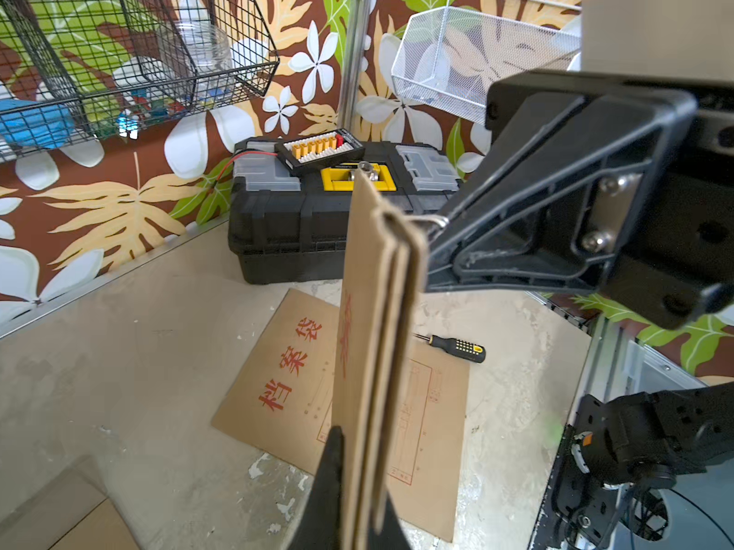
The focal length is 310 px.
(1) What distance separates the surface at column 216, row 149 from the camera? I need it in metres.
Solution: about 0.587 m
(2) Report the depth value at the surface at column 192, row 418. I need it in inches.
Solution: about 16.2 in
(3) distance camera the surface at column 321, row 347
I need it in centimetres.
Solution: about 51.2 cm
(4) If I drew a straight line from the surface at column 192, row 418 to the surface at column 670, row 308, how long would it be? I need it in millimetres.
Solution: about 487 mm
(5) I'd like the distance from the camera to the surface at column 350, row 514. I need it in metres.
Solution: about 0.062 m
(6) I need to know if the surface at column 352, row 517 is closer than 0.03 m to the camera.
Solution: no
